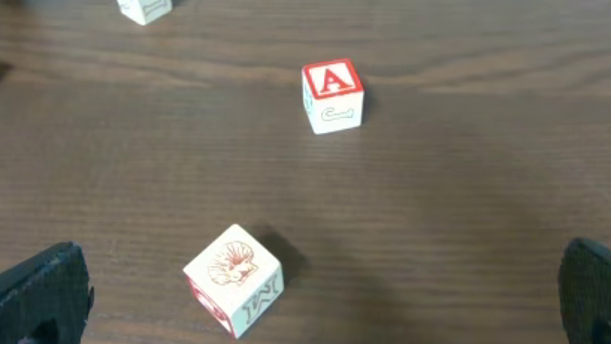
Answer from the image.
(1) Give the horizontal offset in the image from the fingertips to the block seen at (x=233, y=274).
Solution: 3.5 centimetres left.
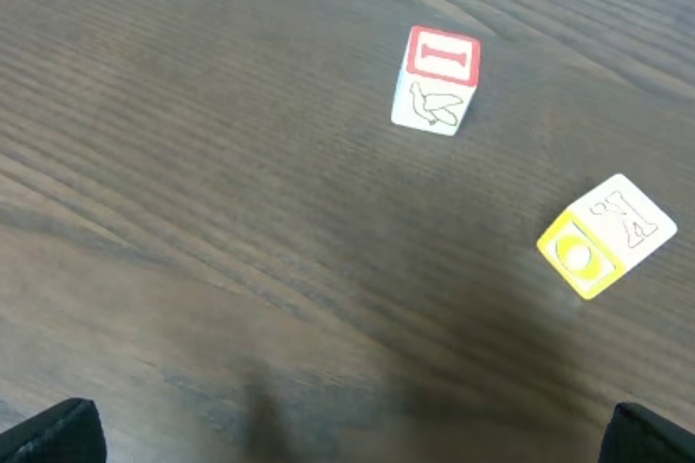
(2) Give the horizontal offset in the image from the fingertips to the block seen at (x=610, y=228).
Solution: 9.3 centimetres right.
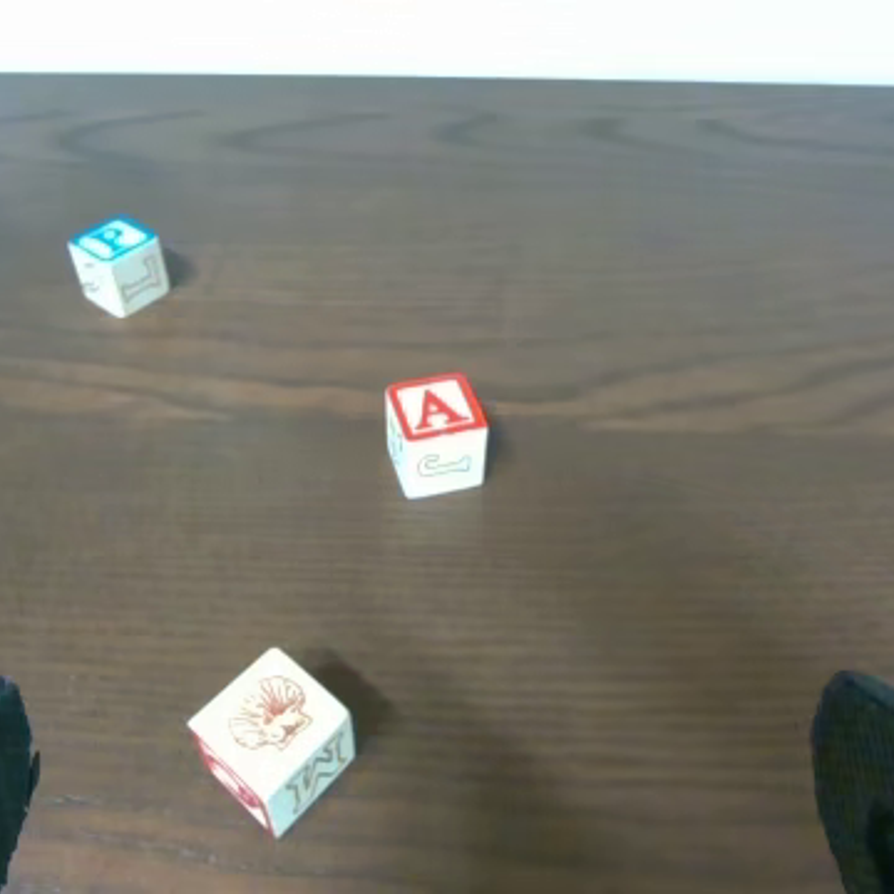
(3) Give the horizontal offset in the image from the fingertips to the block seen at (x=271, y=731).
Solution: 3.5 centimetres left.
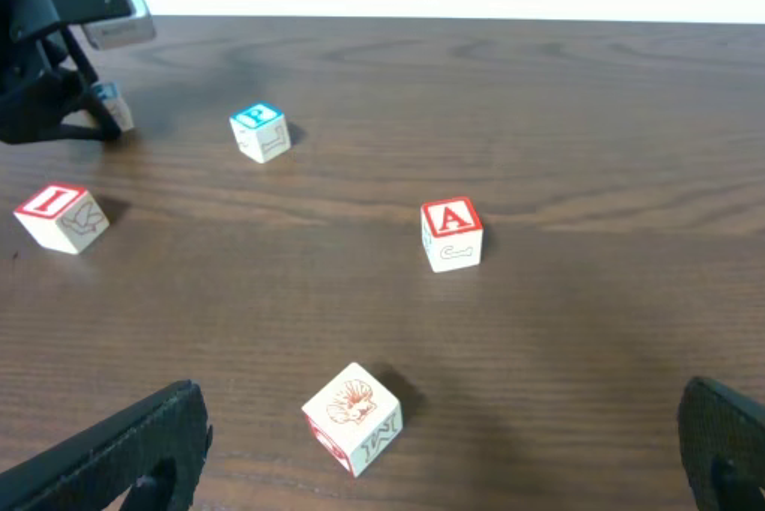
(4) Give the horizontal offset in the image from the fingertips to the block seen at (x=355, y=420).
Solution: 3.4 centimetres left.
